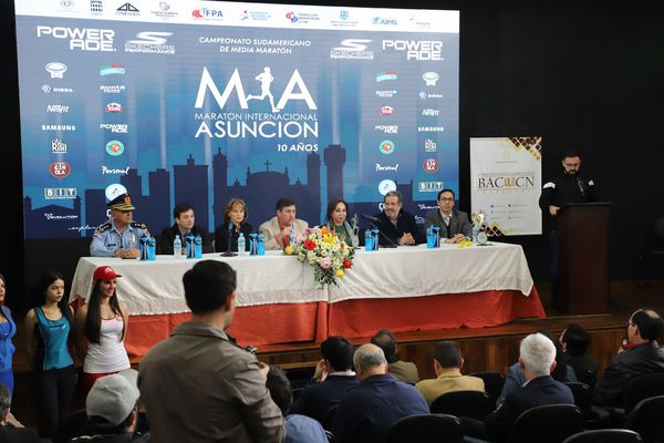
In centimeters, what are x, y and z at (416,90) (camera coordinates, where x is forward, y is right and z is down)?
(858, 84, -130)

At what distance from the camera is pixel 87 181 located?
759cm

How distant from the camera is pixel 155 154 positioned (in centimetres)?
783

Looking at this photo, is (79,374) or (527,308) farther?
(527,308)

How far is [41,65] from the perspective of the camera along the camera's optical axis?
7.33m

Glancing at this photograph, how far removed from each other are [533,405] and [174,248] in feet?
11.2

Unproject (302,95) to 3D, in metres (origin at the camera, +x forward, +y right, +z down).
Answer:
(8.26, -0.28, -1.20)

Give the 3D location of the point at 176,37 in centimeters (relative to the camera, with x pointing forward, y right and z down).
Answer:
(780, -141, -167)

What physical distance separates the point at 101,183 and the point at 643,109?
5.95m

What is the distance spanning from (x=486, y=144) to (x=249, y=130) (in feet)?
8.15

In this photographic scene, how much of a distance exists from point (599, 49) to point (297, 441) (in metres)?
7.75

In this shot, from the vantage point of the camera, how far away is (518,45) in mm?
9242

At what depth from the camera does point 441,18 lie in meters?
8.56

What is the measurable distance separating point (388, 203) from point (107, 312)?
2843 millimetres

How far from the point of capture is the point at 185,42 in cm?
785

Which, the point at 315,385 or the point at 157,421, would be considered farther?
the point at 315,385

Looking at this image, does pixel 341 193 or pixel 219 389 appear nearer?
pixel 219 389

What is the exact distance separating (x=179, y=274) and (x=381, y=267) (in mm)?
1512

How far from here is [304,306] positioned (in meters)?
6.25

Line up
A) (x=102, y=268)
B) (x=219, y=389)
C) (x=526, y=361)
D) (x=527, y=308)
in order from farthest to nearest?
(x=527, y=308) > (x=102, y=268) > (x=526, y=361) > (x=219, y=389)

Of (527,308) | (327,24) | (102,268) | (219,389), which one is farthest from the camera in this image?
(327,24)

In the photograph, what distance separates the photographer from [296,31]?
8.17 m

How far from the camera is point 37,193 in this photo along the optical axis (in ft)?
24.3
